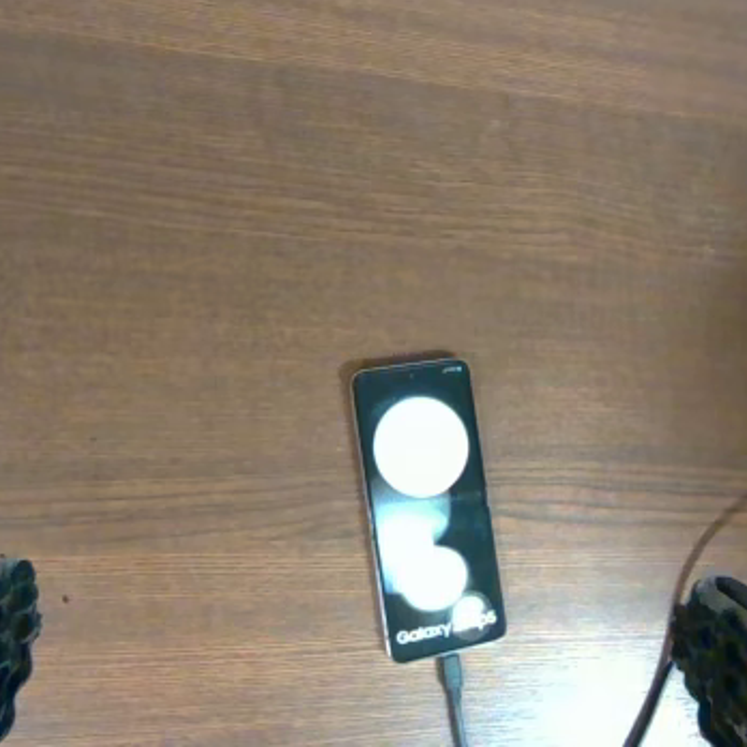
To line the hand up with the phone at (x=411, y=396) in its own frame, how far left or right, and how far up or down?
2.2cm right, then 12.3cm down

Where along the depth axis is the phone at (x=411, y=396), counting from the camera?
40.3cm

